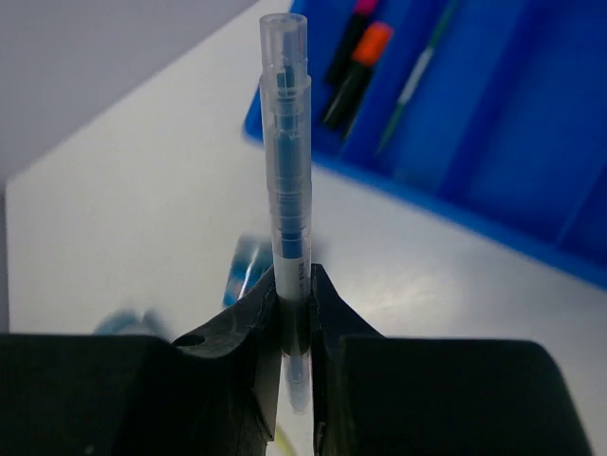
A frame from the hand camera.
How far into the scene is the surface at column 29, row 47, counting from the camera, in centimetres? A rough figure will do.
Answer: 45 centimetres
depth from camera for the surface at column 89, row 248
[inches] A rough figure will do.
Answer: 22 inches
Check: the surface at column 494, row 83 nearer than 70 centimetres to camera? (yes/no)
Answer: Yes
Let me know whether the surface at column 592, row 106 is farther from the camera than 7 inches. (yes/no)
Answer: Yes
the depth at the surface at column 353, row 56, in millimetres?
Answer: 353 millimetres
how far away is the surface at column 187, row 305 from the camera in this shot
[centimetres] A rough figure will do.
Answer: 45 centimetres
